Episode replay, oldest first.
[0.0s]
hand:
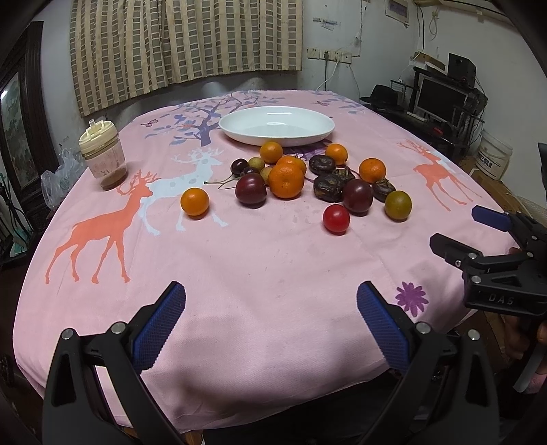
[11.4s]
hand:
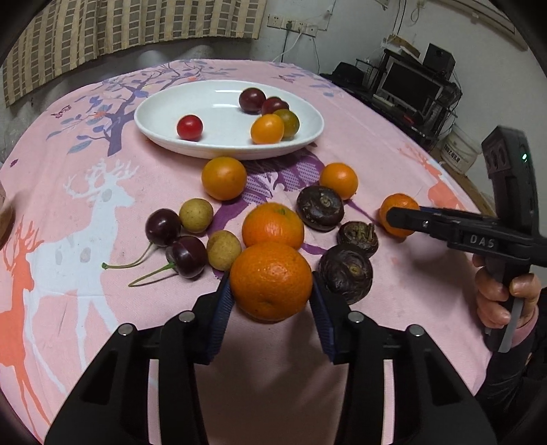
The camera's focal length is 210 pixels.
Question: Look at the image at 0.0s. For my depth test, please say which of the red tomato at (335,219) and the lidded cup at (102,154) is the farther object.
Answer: The lidded cup.

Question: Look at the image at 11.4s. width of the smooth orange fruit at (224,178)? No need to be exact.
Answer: 4 centimeters.

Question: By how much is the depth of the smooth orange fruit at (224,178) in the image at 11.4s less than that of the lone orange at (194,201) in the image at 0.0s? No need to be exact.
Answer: 8 centimeters.

